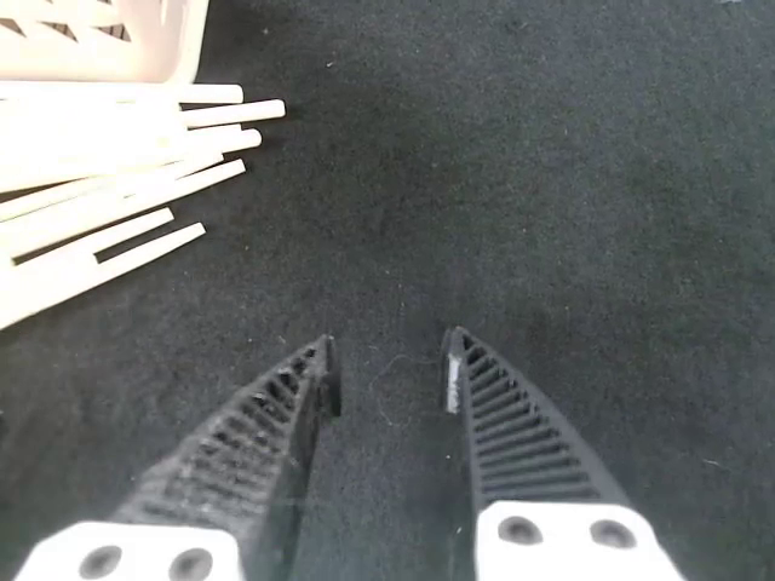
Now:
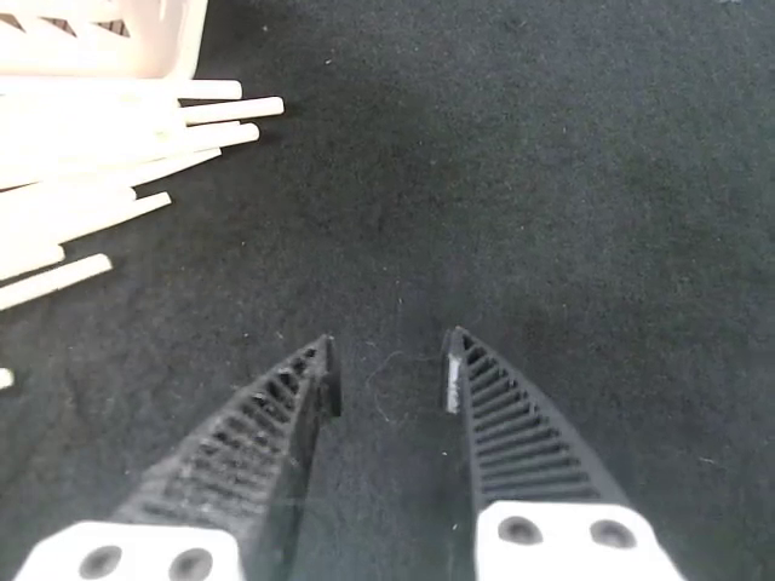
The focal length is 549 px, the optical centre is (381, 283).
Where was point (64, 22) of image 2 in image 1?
[65, 26]
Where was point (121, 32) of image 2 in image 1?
[122, 36]
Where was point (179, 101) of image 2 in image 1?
[180, 105]
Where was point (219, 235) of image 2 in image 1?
[222, 239]
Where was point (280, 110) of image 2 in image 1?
[281, 113]
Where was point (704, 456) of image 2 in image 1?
[707, 458]
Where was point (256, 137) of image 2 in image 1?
[258, 143]
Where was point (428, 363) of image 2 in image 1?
[431, 366]
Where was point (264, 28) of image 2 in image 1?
[265, 31]
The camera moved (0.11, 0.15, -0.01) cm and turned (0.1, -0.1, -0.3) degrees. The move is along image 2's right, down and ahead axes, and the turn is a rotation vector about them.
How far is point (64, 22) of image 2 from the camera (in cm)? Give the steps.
In image 1: (65, 26)
Lens distortion: small
Without the rotation = (65, 26) rotated by (-0.1, 0.1, 0.3) degrees = (68, 26)
Parallax in x = 68 − 64 = 4 px, too small to triangulate
Depth ≈ 16.9 cm
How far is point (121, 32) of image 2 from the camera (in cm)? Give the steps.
In image 1: (122, 36)
Lens distortion: small
Without the rotation = (122, 36) rotated by (-0.1, 0.1, 0.3) degrees = (125, 36)
Parallax in x = 125 − 121 = 4 px, too small to triangulate
Depth ≈ 17.5 cm
